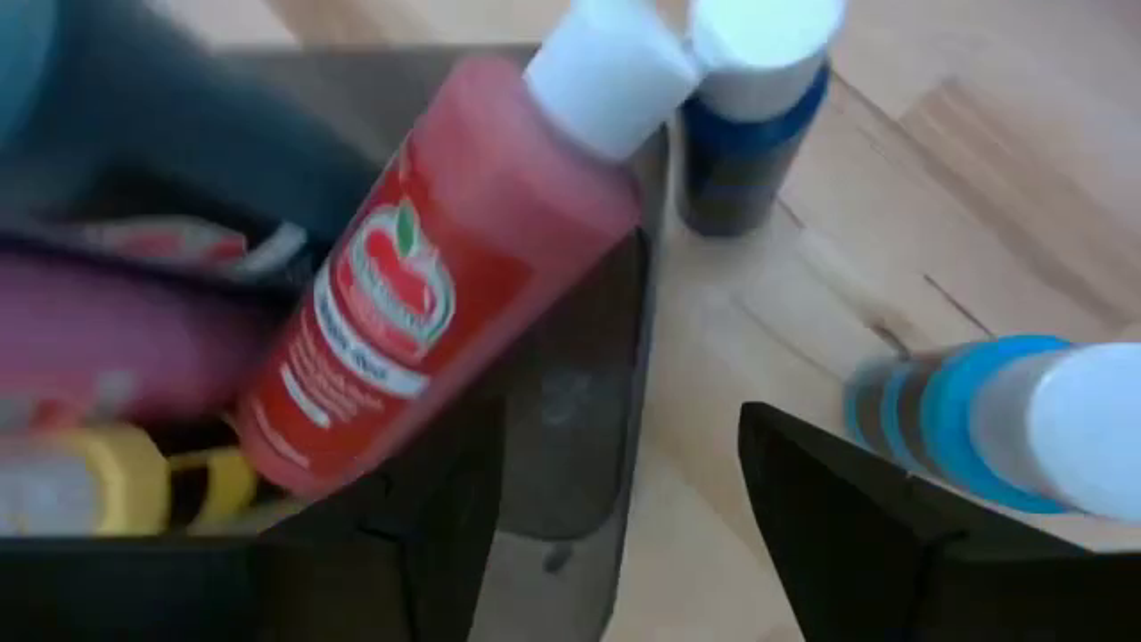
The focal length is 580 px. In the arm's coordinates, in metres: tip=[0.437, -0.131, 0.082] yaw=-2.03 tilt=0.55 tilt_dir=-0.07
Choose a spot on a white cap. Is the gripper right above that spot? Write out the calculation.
White cap: pixel (1056, 409)
Going straight down, the gripper lands at: (662, 417)
Gap right in the picture ≈ 0.067 m
Gap up in the picture ≈ 0.003 m
Picture right, in the arm's axes = (cos(yaw), sin(yaw)) = (cos(-2.03), sin(-2.03)) = (-0.443, -0.896)
Picture up, in the arm's axes = (-sin(yaw), cos(yaw)) = (0.896, -0.443)
Move = gap right × picture right + gap up × picture up = 0.067 × (-0.443, -0.896) + 0.003 × (0.896, -0.443) = (-0.027, -0.061) m
Target = tip + move = (0.437, -0.131) + (-0.027, -0.061) = (0.410, -0.192) m
Length of the move = √((-0.027)² + (-0.061)²) = 0.067 m
Lined up (within 0.02 m)? 0.067 ≥ 0.02, so no
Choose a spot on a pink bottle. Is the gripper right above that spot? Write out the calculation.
Pink bottle: pixel (501, 205)
Going straight down, the gripper lands at: (662, 417)
Gap right in the picture ≈ -0.022 m
Gap up in the picture ≈ 0.039 m
Picture right, in the arm's axes = (cos(yaw), sin(yaw)) = (cos(-2.03), sin(-2.03)) = (-0.443, -0.896)
Picture up, in the arm's axes = (-sin(yaw), cos(yaw)) = (0.896, -0.443)
Move = gap right × picture right + gap up × picture up = -0.022 × (-0.443, -0.896) + 0.039 × (0.896, -0.443) = (0.045, 0.002) m
Target = tip + move = (0.437, -0.131) + (0.045, 0.002) = (0.482, -0.129) m
Length of the move = √(0.045² + 0.002²) = 0.045 m
Lined up (within 0.02 m)? 0.045 ≥ 0.02, so no
